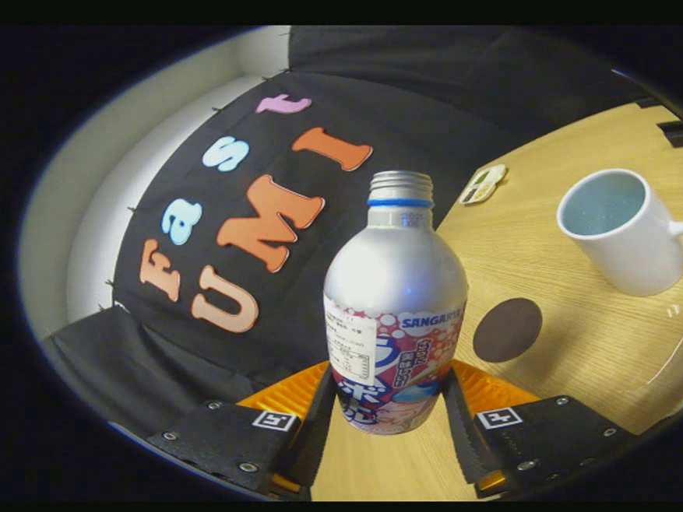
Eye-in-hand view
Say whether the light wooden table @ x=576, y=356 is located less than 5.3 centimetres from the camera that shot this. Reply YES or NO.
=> NO
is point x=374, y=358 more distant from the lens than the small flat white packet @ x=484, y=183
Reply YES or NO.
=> NO
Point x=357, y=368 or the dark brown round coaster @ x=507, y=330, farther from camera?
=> the dark brown round coaster @ x=507, y=330
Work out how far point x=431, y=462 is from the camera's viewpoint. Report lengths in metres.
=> 0.139 metres
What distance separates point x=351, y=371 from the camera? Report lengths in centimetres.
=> 10.6 centimetres
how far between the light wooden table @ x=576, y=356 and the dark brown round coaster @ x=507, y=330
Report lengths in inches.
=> 3.4 inches
